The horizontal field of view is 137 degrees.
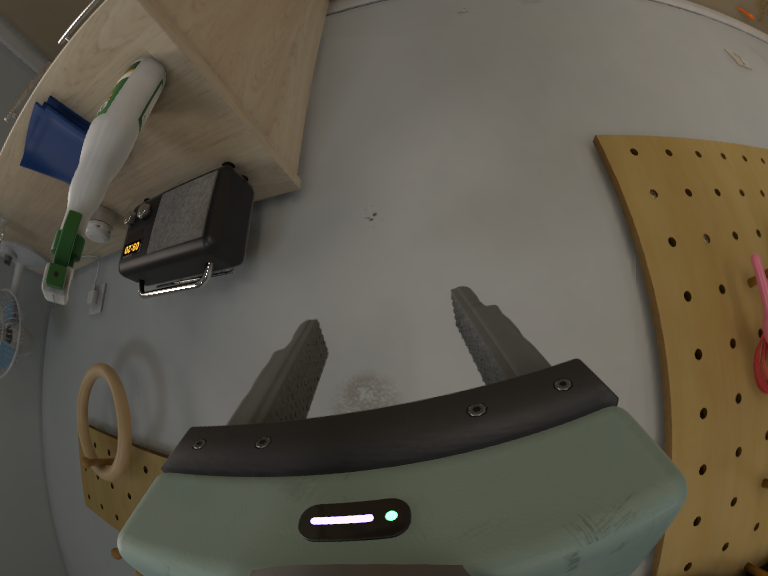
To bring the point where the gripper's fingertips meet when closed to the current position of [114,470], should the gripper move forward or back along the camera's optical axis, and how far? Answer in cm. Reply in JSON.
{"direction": "forward", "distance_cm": 17.3}

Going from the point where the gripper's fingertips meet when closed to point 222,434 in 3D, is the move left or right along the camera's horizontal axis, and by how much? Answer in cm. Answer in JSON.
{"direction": "left", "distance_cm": 4.5}

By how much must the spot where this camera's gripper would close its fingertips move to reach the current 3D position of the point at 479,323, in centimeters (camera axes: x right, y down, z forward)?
(3.7, -0.6, -5.7)

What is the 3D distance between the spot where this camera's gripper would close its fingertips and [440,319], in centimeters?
23.6

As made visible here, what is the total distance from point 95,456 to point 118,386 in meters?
0.204

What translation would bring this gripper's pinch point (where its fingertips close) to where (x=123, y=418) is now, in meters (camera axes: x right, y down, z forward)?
(-0.443, 0.201, 0.201)

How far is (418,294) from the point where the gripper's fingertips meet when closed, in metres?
0.245

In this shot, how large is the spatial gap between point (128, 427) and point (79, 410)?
214mm

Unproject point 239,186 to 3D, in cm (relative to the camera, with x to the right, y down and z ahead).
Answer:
(-21.2, -14.9, 42.2)

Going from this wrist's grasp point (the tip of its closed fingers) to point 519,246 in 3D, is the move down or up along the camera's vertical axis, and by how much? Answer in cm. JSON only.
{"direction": "up", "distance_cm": 7.7}

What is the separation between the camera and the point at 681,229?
31.9 centimetres

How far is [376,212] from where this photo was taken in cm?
48.0

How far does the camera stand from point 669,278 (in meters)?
0.310

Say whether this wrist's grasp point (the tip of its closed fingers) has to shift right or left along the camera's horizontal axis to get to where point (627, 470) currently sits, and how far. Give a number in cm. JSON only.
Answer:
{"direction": "right", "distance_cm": 3.7}

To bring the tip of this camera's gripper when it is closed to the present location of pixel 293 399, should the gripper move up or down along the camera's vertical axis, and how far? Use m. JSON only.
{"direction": "down", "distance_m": 0.026}

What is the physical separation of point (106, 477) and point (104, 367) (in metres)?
0.212

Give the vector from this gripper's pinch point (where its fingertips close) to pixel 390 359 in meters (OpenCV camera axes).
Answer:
(0.006, 0.072, 0.225)

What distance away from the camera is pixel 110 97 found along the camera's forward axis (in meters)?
0.193

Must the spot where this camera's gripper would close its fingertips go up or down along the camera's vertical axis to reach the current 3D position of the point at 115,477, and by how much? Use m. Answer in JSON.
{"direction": "down", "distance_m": 0.320}

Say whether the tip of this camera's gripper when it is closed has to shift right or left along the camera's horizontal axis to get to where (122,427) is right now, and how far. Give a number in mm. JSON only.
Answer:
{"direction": "left", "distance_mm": 443}
